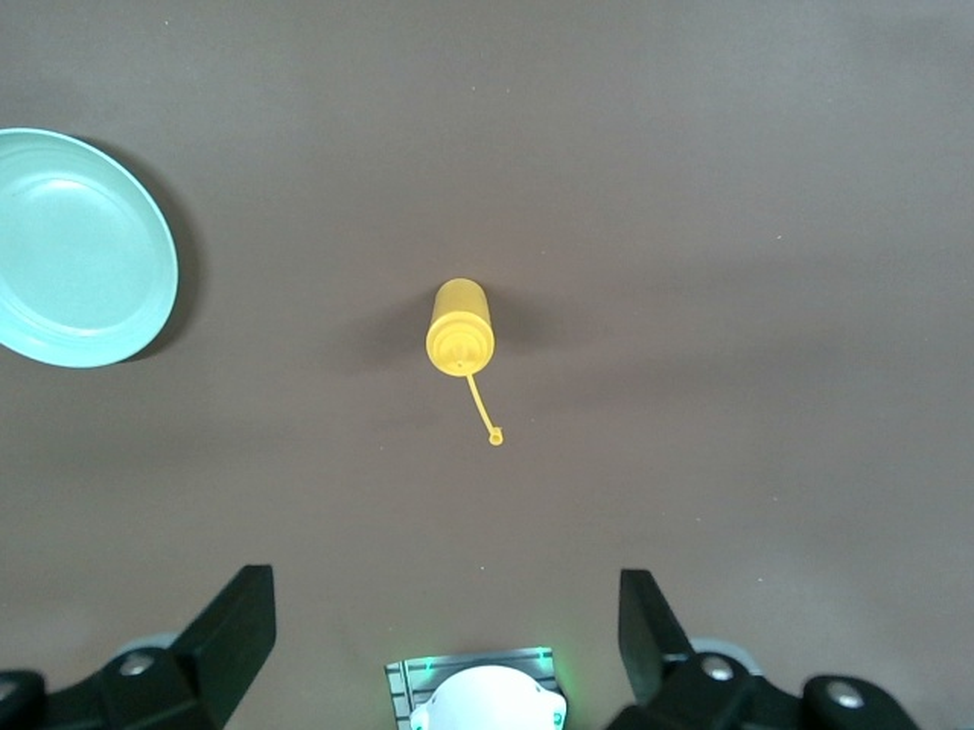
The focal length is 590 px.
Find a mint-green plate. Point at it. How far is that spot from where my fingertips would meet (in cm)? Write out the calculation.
Where the fingertips would meet: at (451, 581), depth ≈ 16.4 cm
Mint-green plate: at (89, 272), depth ≈ 51.5 cm
Forward = object depth − fingertip depth = 51.5 − 16.4 = 35.1 cm
Right of the fingertips ≈ -34.4 cm
Down from the fingertips ≈ -14.3 cm
Total distance = √(forward² + right² + down²) = √(35.1² + (-34.4)² + (-14.3)²) = 51.2 cm
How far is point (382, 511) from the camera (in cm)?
61.7
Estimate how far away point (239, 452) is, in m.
0.587
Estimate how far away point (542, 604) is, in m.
0.669
